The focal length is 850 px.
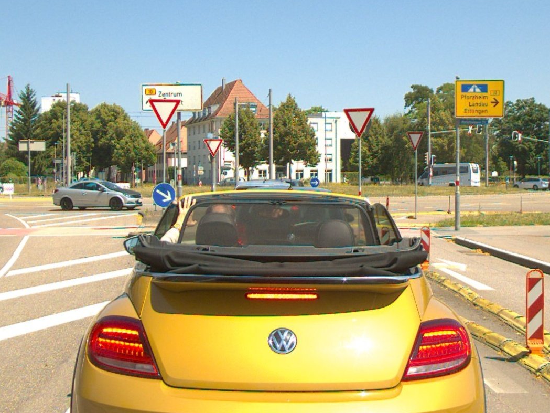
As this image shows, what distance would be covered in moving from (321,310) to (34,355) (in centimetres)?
467

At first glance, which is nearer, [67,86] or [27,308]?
[27,308]

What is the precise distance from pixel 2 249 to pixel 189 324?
686 inches

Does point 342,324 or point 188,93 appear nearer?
point 342,324

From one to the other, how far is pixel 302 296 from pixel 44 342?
511 cm

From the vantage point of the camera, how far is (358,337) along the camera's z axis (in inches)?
131

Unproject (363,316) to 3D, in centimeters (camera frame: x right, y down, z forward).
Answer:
(35, 42, 339)

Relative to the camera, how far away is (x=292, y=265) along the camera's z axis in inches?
143

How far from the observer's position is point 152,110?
2525 centimetres

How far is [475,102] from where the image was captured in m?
25.6

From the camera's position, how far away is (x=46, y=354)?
7514 millimetres

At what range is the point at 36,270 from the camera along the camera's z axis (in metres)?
14.8

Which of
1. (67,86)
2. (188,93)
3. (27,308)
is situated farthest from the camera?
(67,86)

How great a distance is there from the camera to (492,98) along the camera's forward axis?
2562 cm

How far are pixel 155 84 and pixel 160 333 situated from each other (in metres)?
22.5

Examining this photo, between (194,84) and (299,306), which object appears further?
(194,84)

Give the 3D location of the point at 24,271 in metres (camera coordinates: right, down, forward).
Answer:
(-4.34, 1.06, 14.75)

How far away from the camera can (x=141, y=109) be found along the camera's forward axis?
81.3 feet

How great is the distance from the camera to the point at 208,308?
3431 mm

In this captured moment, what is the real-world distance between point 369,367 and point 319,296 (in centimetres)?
34

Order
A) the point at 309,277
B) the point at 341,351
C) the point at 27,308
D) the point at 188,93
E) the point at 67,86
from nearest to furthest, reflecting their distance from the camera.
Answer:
the point at 341,351, the point at 309,277, the point at 27,308, the point at 188,93, the point at 67,86

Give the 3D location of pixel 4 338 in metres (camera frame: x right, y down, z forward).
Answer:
(-2.63, 1.22, 8.29)

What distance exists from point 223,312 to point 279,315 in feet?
0.73
